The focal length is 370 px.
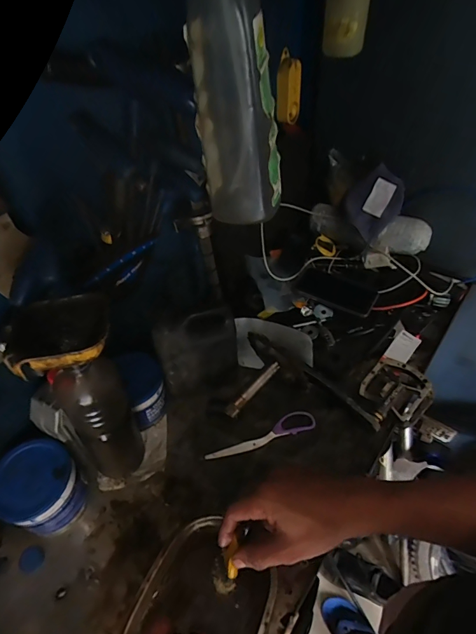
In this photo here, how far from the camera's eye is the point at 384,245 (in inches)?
30.86

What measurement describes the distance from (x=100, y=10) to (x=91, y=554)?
0.646 meters

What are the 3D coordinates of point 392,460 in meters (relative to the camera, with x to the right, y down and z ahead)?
(0.435, 0.402, 1.048)

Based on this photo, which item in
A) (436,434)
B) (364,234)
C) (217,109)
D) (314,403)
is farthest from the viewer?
(436,434)

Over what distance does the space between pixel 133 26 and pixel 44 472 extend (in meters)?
0.531

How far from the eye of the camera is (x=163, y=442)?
2.027 feet

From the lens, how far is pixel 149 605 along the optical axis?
45.1 centimetres

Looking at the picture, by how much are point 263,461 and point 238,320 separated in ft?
0.797

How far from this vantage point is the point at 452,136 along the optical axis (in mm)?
542

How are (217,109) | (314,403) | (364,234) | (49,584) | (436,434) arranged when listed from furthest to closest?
(436,434) → (364,234) → (314,403) → (49,584) → (217,109)

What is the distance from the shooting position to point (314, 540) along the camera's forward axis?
35.4 centimetres

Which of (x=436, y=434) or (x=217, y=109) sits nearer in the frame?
(x=217, y=109)

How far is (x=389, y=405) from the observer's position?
1.993 feet

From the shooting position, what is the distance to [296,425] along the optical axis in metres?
0.618

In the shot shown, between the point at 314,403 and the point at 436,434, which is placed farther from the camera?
the point at 436,434

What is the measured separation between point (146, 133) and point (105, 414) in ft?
1.092

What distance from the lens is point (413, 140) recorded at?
593mm

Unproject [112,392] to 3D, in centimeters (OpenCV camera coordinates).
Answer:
(-15.6, 9.4, 46.2)

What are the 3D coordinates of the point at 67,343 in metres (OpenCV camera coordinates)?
(-0.190, 0.030, 0.415)

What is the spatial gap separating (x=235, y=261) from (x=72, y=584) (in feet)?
1.854

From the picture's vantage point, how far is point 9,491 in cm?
48.4

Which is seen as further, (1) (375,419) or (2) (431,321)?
(2) (431,321)

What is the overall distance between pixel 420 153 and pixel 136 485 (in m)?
0.721
